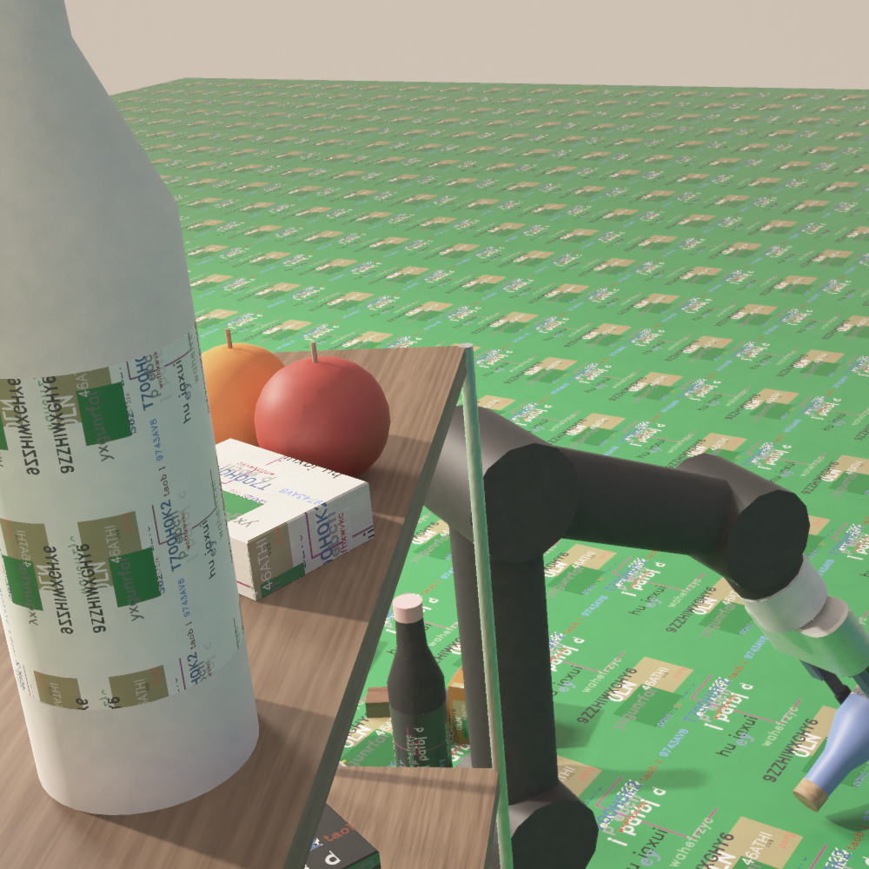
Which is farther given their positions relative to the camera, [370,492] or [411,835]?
[411,835]

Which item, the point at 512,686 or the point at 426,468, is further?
the point at 512,686

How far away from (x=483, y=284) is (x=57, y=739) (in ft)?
9.359

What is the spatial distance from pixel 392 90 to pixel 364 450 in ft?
18.938

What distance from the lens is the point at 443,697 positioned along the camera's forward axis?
56.45 inches

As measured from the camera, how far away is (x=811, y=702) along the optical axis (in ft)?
5.183

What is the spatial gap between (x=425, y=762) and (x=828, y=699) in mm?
483

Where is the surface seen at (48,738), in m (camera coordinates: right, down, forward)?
(-0.124, 0.097, 0.444)

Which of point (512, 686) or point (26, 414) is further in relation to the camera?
point (512, 686)

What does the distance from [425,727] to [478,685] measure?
31.3 cm

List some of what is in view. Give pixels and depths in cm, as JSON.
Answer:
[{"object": "bottle", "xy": [417, 693], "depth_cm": 141.1}]

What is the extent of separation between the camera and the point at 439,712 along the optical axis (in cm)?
143.0

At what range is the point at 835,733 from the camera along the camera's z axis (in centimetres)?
138.6

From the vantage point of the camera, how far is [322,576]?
1.923ft

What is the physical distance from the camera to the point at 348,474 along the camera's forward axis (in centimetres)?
65.6

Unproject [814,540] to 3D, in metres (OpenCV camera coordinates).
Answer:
(0.533, 0.148, 1.941)

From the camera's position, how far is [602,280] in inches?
125.98

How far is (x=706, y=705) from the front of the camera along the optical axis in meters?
1.592
